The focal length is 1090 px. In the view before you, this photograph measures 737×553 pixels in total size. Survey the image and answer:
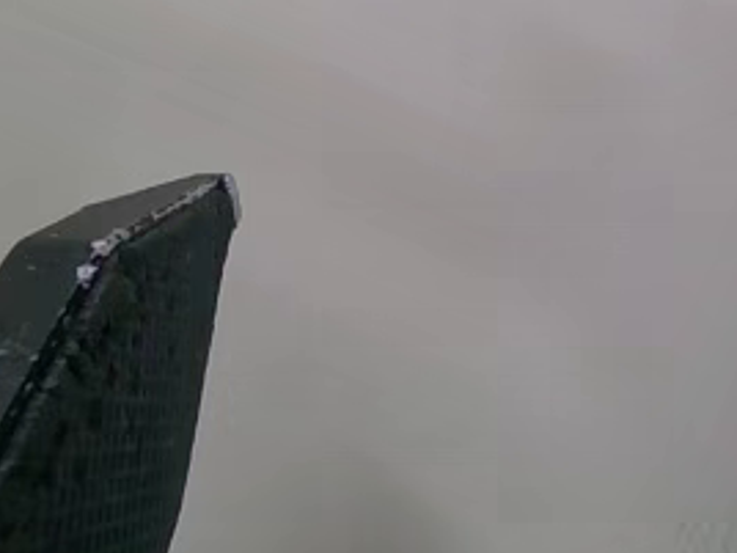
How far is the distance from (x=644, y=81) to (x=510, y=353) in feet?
0.199

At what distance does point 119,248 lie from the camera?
0.256ft

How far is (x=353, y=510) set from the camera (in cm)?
11.9

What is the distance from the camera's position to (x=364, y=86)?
0.146 meters

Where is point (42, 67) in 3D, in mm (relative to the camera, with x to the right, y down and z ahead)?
(-36, -24, 125)

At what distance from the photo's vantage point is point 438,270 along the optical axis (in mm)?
139

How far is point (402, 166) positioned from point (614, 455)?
46mm

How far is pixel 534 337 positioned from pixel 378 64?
4.3cm

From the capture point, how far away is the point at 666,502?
0.462 ft

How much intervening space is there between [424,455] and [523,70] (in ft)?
0.211

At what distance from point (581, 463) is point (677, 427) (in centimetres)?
1.8

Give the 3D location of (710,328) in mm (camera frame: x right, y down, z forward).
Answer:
(50, 8, 157)

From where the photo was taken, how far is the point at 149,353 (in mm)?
82

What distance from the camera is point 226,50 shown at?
138mm

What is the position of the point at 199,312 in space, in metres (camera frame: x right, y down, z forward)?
(-0.013, 0.003, 0.092)

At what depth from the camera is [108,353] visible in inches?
3.00

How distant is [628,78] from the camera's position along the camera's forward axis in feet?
0.565
